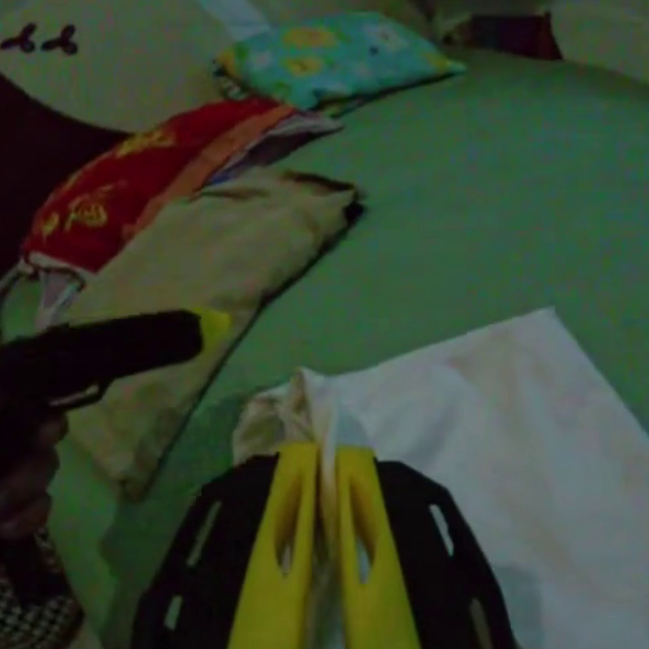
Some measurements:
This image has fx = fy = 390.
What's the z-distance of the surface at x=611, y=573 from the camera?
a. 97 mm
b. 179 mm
b. 179 mm
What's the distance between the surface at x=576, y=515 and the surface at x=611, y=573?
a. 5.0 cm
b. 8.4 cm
a. 5.0 cm
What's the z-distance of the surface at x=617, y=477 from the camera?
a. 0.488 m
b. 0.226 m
b. 0.226 m
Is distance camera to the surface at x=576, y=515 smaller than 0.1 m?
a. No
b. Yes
a. No
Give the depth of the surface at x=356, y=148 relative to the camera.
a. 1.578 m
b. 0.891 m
b. 0.891 m
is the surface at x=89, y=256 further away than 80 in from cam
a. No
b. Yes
a. No
